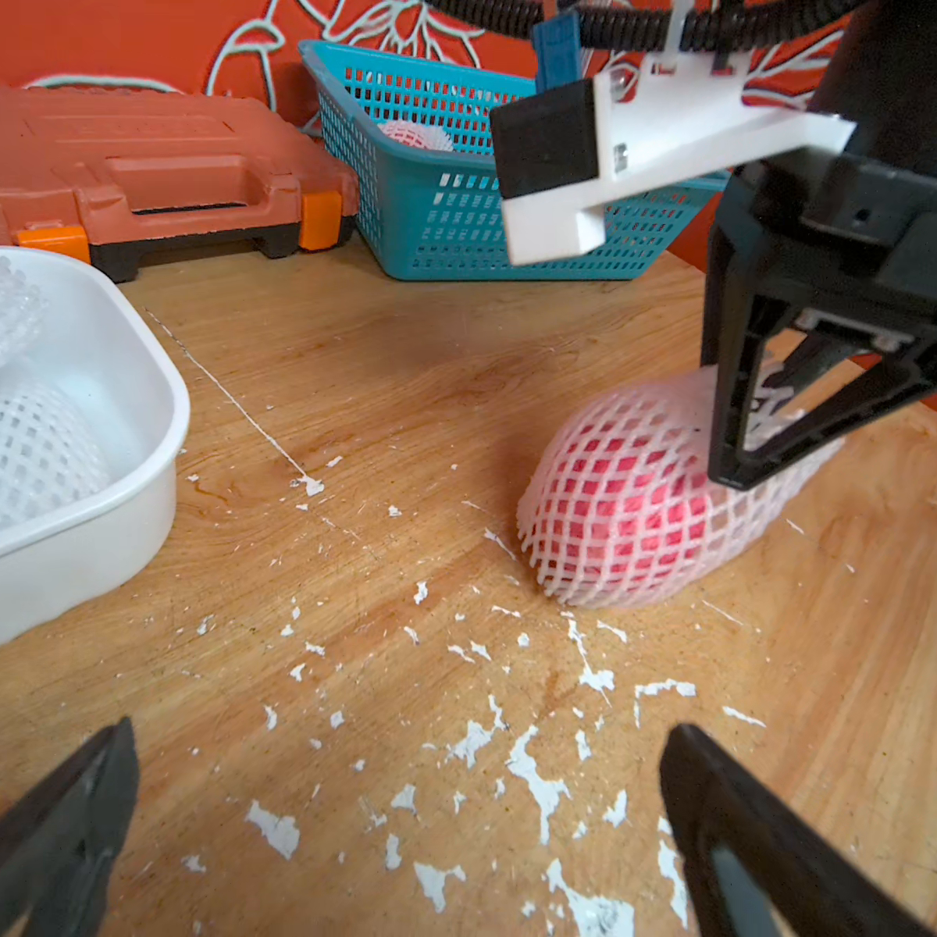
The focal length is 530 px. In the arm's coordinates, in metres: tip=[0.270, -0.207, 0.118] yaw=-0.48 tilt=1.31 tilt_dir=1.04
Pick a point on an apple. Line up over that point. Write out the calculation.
Apple: pixel (639, 499)
Going straight down, the gripper lands at: (341, 883)
Gap right in the picture ≈ 0.101 m
Gap up in the picture ≈ 0.105 m
Picture right, in the arm's axes = (cos(yaw), sin(yaw)) = (cos(-0.48), sin(-0.48)) = (0.887, -0.462)
Picture up, in the arm's axes = (-sin(yaw), cos(yaw)) = (0.462, 0.887)
Move = gap right × picture right + gap up × picture up = 0.101 × (0.887, -0.462) + 0.105 × (0.462, 0.887) = (0.138, 0.046) m
New position = tip + move = (0.270, -0.207) + (0.138, 0.046) = (0.408, -0.161) m
Distance to move = √(0.138² + 0.046²) = 0.145 m
Lined up already (within 0.02 m)? 0.145 ≥ 0.02, so no
